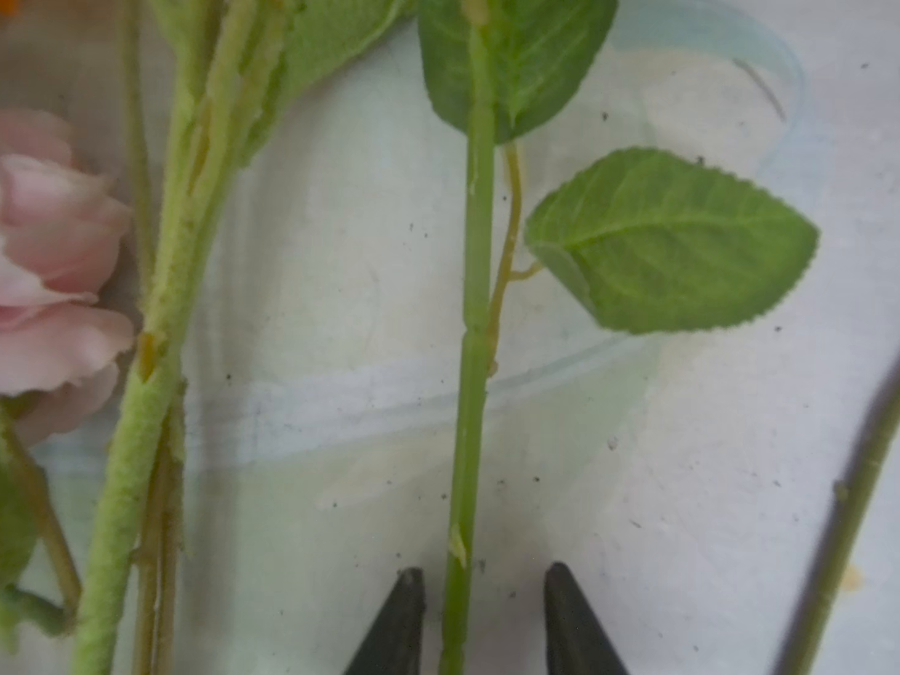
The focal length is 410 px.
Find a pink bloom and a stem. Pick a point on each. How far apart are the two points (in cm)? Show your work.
Pink bloom: pixel (18, 255), depth ≈ 7.6 cm
Stem: pixel (855, 491), depth ≈ 9.6 cm
Difference in the image plane ≈ 17.8 cm
Depth difference = 9.6 - 7.6 = 2.0 cm
Straight-line distance = √(difference in the image plane² + depth difference²) = √(17.8² + 2.0²) = 17.9 cm
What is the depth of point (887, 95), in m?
0.100
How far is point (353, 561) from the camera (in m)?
0.099
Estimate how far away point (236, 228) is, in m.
0.103
